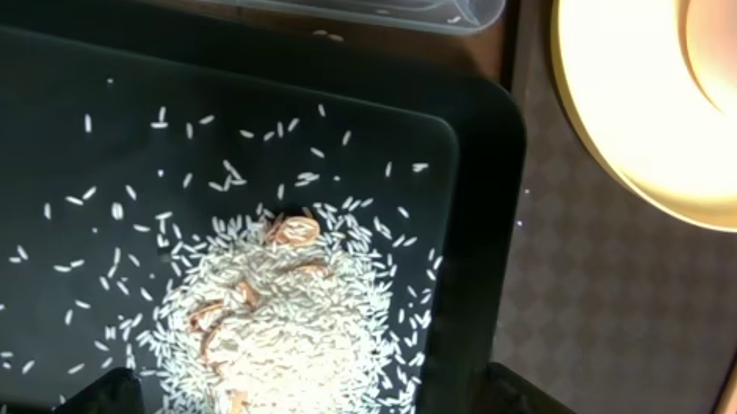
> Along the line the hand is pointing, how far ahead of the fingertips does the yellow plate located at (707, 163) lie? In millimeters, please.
Around 168 millimetres forward.
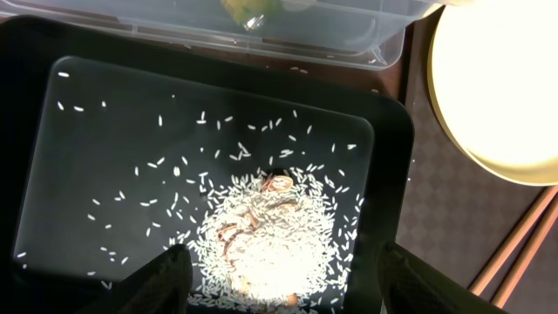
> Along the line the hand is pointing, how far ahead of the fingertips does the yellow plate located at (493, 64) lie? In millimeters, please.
Around 180 millimetres forward.
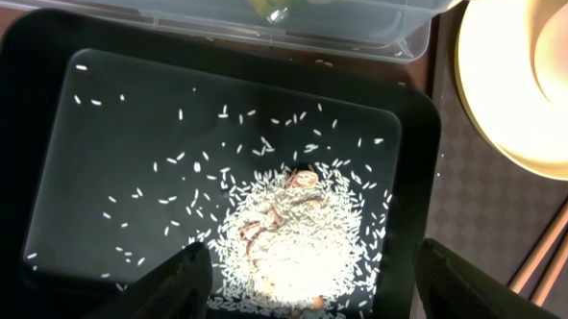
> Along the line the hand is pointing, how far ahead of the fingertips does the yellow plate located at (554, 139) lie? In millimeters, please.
Around 167 millimetres forward.
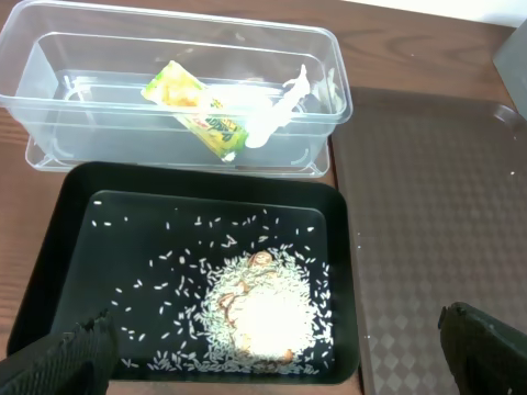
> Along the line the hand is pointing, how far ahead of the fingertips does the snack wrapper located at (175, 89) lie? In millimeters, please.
Around 356 millimetres forward.
